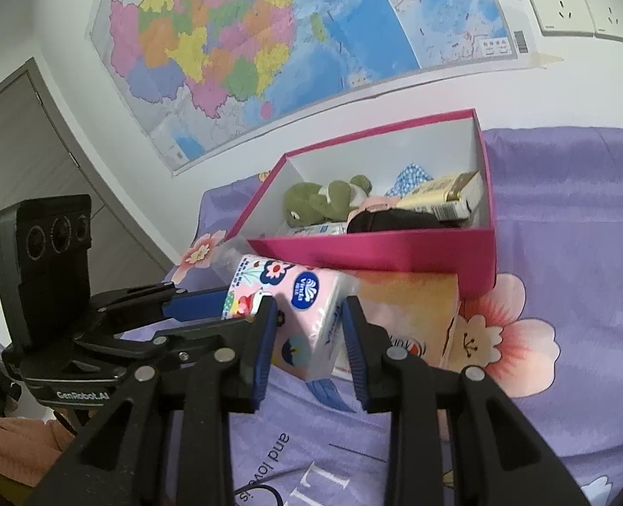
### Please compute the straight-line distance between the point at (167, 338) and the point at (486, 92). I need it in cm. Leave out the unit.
39.2

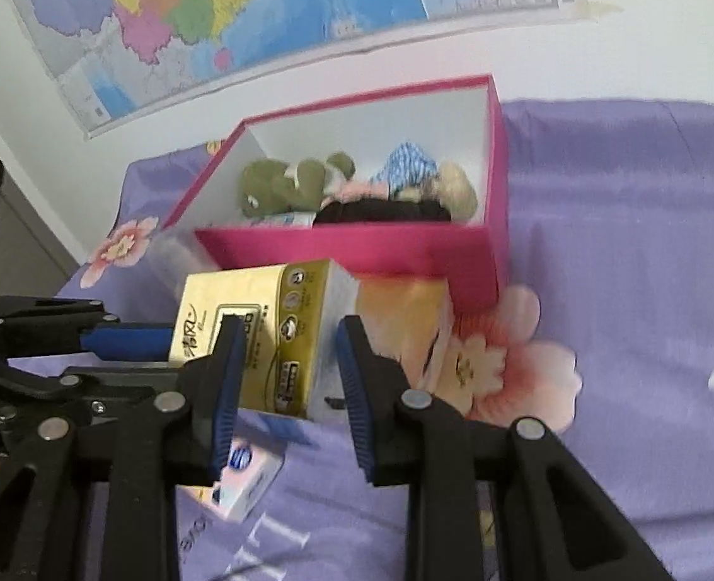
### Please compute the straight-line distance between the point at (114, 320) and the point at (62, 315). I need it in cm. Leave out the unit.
3.0

